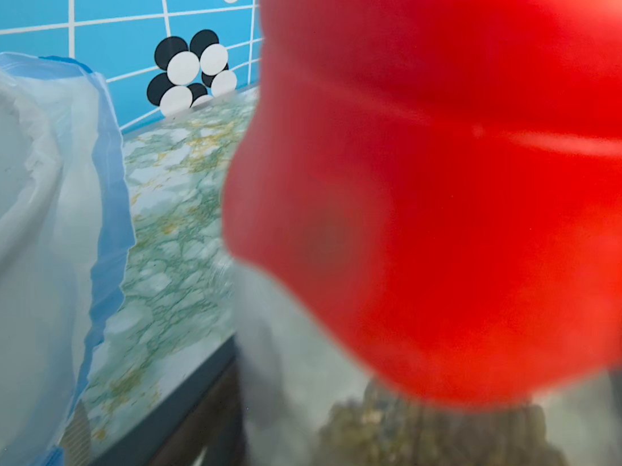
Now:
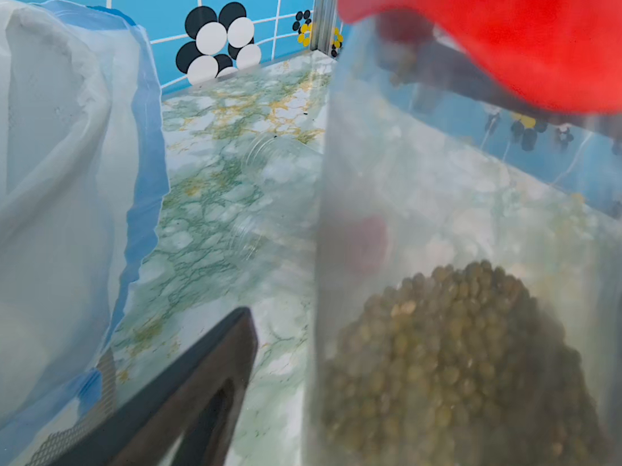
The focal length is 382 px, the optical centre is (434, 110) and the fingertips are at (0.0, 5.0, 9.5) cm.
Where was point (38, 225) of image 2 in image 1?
out of view
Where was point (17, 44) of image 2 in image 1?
out of view
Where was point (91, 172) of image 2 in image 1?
[43, 238]
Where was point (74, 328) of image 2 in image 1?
[31, 406]
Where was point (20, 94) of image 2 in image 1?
out of view
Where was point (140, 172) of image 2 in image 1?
[104, 224]
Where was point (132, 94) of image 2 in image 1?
[93, 142]
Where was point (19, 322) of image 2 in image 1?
out of view
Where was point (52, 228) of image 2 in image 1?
out of view
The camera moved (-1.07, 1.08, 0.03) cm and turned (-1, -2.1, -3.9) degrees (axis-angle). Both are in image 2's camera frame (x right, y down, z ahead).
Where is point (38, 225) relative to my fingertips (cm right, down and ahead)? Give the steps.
In image 1: out of view, so can't triangulate
Depth ≈ 12.7 cm
Right of the camera ≈ -13.2 cm
Down from the camera ≈ 3.6 cm
From the fingertips = (right, down, depth) - fingertips = (-13.2, 3.6, 12.7) - (0.0, 5.0, 9.5) = (-13.2, -1.4, 3.2) cm
Would the fingertips close on that exact spot? no
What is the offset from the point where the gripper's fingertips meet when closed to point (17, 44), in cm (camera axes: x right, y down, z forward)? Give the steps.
In image 1: out of view, so can't triangulate
Depth ≈ 20.4 cm
Right of the camera ≈ -22.4 cm
Down from the camera ≈ -3.3 cm
From the fingertips = (right, down, depth) - fingertips = (-22.4, -3.3, 20.4) - (0.0, 5.0, 9.5) = (-22.4, -8.3, 10.9) cm
Would the fingertips close on that exact spot? no
